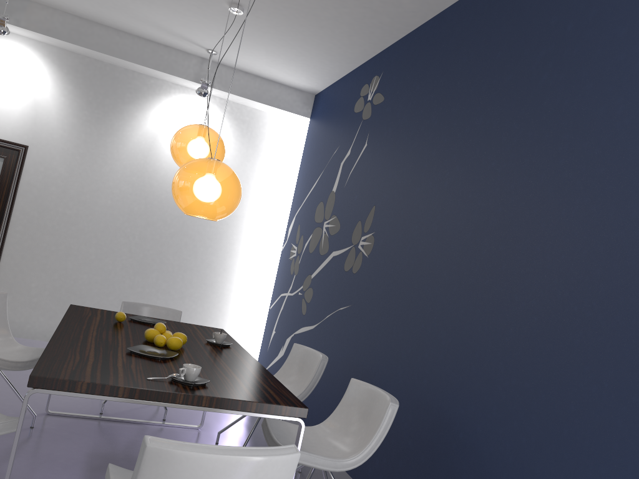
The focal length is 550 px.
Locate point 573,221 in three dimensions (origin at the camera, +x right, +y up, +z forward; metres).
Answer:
(1.16, 0.08, 2.53)

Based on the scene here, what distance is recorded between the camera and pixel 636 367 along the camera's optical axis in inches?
82.4

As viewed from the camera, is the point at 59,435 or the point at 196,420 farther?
the point at 196,420

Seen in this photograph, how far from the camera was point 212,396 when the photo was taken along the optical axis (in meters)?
2.30

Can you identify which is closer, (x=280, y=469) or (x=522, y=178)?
(x=280, y=469)

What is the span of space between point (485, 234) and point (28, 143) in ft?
16.8

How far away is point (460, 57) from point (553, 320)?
206 centimetres

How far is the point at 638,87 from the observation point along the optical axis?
2363 mm

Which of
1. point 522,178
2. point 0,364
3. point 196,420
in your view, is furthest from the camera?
point 196,420

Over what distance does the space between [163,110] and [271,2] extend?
239cm

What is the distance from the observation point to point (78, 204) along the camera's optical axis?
20.3ft

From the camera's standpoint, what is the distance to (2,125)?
5.93 metres

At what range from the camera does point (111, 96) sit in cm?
630

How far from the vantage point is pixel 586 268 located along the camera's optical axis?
2.41 meters

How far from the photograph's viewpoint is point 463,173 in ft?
11.3

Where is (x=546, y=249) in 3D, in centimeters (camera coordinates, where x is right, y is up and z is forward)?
(109, -5, 265)

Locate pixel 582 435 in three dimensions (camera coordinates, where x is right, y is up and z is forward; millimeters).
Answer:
(1067, -796, 2244)

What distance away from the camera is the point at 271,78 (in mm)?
6548

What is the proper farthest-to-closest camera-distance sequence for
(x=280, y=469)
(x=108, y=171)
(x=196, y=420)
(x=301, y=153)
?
(x=301, y=153)
(x=108, y=171)
(x=196, y=420)
(x=280, y=469)

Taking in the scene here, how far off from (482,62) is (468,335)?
1.74 m

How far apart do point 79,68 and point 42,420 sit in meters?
4.04

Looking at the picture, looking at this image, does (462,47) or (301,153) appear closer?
(462,47)

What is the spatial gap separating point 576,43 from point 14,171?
5.59 metres
